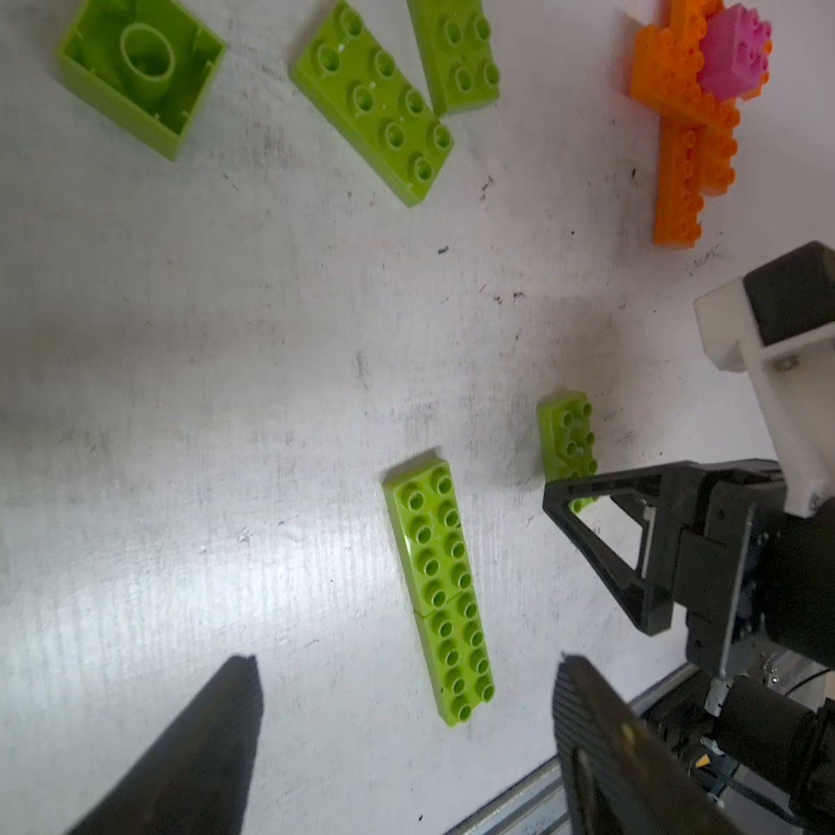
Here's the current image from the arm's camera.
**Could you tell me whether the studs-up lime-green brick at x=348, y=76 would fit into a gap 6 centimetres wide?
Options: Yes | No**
Yes

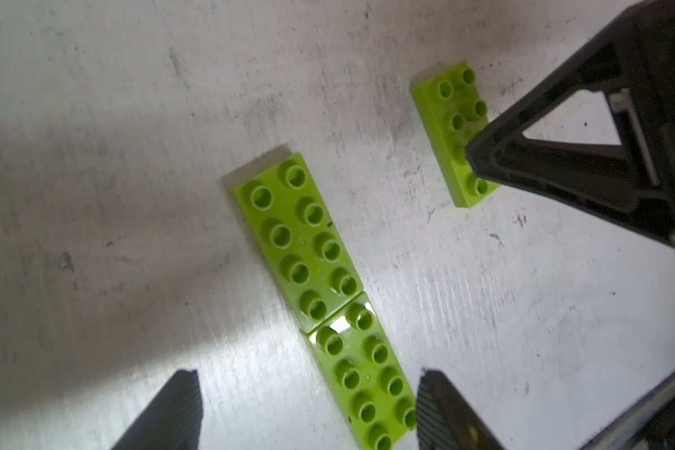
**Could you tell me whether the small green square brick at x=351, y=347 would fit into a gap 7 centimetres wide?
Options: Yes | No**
Yes

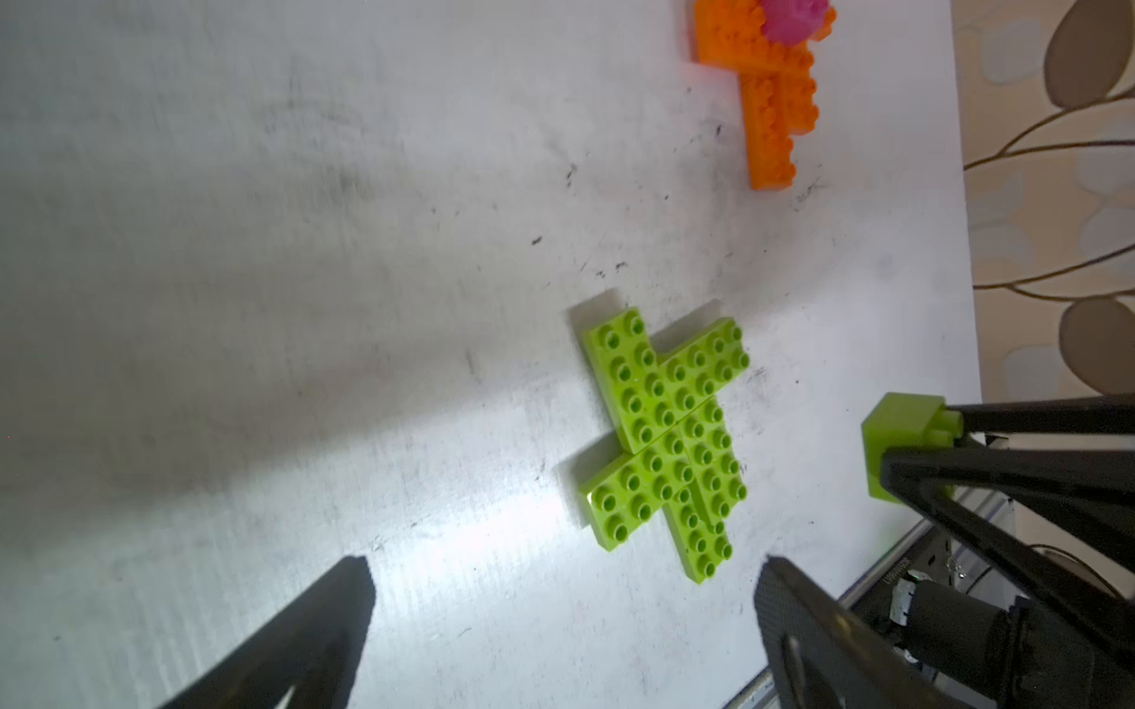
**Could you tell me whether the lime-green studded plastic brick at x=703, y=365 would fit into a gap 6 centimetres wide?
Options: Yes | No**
Yes

